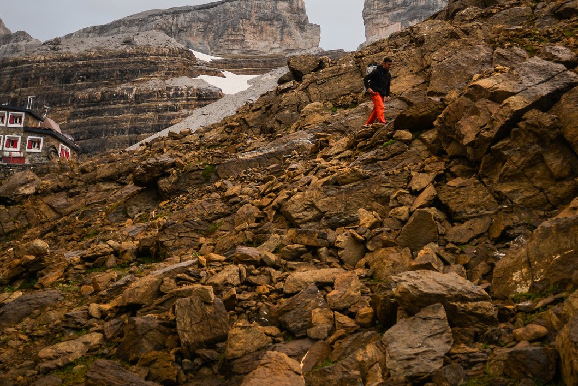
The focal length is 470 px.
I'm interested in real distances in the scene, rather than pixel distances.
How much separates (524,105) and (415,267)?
4.19 metres

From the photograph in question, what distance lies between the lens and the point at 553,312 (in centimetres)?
517

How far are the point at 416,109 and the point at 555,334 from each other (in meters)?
7.16

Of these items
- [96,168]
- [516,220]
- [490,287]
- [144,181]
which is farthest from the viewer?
[96,168]

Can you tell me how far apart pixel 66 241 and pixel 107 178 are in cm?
607

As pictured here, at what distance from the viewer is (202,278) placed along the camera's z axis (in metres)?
8.76

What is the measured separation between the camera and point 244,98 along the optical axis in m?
60.4

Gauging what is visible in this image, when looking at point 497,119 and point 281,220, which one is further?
point 281,220

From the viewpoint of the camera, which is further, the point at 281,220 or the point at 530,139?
the point at 281,220

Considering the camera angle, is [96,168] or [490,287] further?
[96,168]

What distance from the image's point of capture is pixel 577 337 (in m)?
4.33

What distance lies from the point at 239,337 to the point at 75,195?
16159 millimetres

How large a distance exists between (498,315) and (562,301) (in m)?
0.76

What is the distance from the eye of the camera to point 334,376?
227 inches

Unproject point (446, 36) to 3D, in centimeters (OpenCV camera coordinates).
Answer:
(648, -646, 1823)

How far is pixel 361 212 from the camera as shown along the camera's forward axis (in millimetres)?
9263

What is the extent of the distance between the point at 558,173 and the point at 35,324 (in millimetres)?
9786

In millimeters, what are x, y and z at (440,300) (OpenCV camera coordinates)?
(1890, 1304, 5813)

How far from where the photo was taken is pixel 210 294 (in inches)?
302

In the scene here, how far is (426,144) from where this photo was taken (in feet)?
34.6

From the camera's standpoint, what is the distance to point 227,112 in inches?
2271

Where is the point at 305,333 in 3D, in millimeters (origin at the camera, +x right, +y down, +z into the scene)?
(268, 2008, 7051)

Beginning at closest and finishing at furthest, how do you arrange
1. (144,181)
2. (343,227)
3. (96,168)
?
(343,227) < (144,181) < (96,168)
